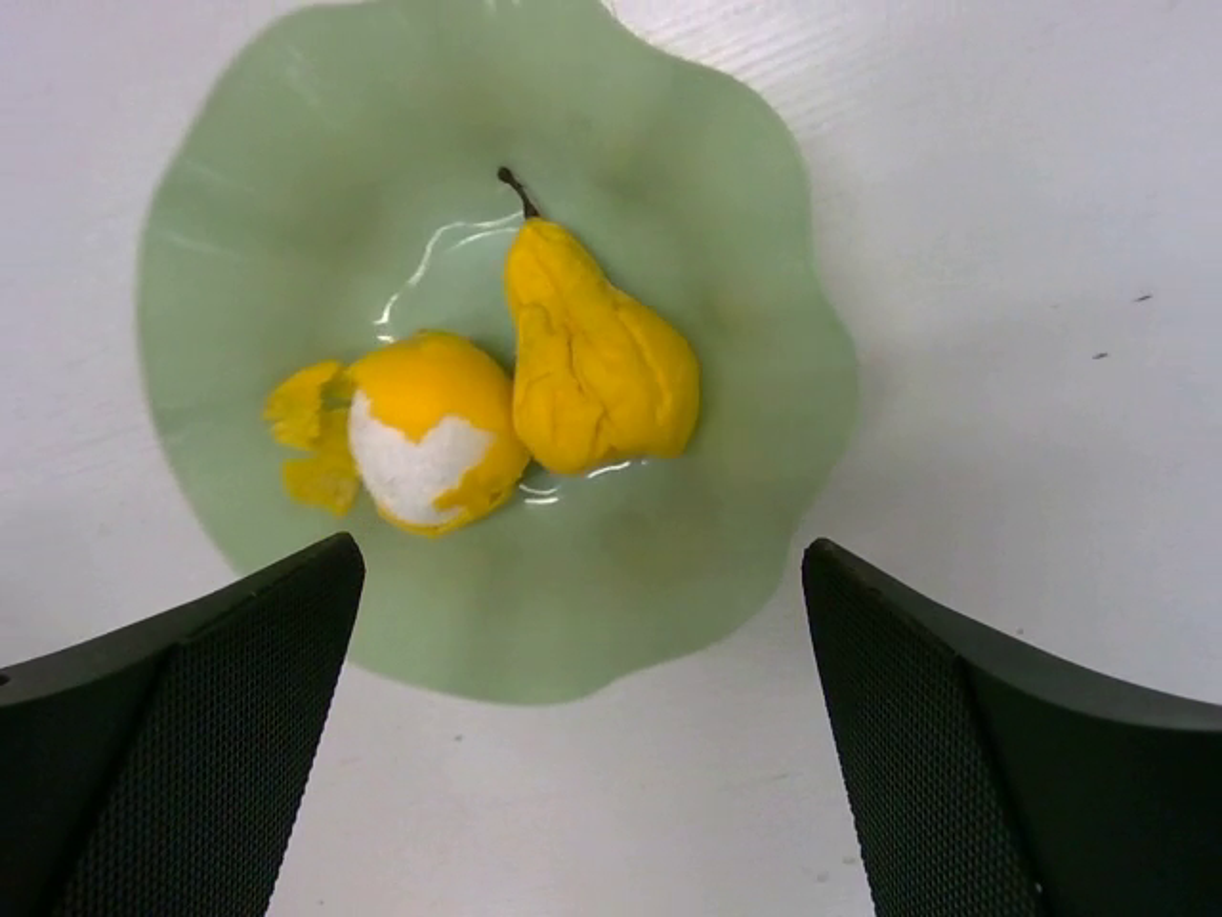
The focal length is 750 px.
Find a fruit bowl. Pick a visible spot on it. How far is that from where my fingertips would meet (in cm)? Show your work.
Where the fingertips would meet: pixel (579, 553), depth ≈ 14.9 cm
Fruit bowl: pixel (287, 190), depth ≈ 24.0 cm
Ahead = object depth - fingertip depth = 24.0 - 14.9 = 9.1 cm
Right of the fingertips ≈ -9.8 cm
Down from the fingertips ≈ -10.7 cm
Total distance = √(ahead² + right² + down²) = √(9.1² + (-9.8)² + (-10.7)²) = 17.1 cm
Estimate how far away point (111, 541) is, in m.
0.341
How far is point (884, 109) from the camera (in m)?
0.244
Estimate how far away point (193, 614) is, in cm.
10.3
